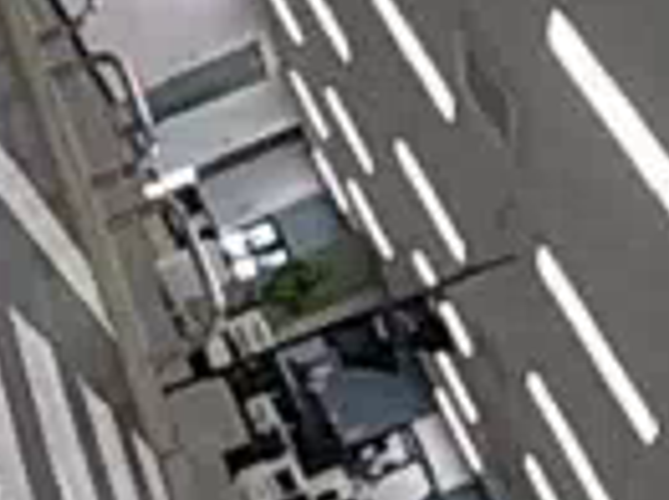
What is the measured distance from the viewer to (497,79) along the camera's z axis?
617.7cm

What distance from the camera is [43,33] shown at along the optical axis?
24.434ft

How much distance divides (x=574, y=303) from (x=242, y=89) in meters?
2.690

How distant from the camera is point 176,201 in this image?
26.122 ft

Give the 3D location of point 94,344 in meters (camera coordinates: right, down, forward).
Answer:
(-1.393, 0.546, 6.357)

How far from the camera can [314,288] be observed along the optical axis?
27.303 feet

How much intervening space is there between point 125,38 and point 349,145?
5.817ft

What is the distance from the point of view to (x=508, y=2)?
5.514 m

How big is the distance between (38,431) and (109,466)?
3.662ft

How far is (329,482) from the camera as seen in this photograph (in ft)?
30.653

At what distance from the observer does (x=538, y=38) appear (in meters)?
5.369

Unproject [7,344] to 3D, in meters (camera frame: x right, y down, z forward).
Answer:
(-1.315, 0.386, 4.372)

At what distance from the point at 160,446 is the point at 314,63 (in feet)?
9.325

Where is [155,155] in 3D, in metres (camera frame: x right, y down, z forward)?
(-1.286, -0.670, 7.821)

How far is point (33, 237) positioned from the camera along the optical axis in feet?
19.272

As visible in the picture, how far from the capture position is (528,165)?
6492 millimetres
